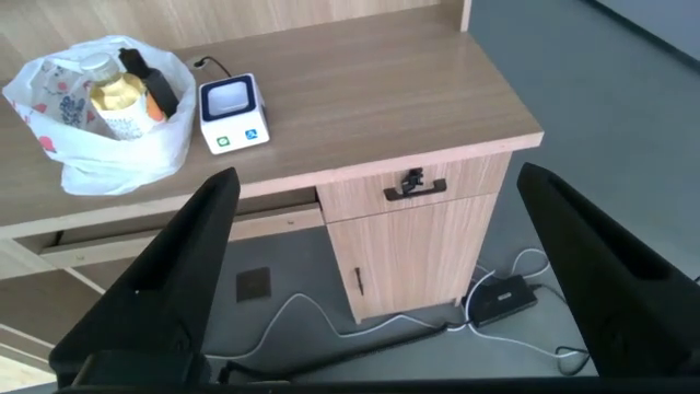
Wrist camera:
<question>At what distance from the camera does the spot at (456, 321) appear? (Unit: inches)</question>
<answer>46.1in</answer>
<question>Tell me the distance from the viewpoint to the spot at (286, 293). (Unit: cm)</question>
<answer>114.9cm</answer>
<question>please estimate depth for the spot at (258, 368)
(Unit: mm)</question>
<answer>1035mm</answer>
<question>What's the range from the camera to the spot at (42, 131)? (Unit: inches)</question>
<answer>20.2in</answer>
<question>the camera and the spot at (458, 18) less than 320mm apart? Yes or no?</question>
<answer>No</answer>
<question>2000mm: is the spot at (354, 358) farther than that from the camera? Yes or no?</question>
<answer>No</answer>
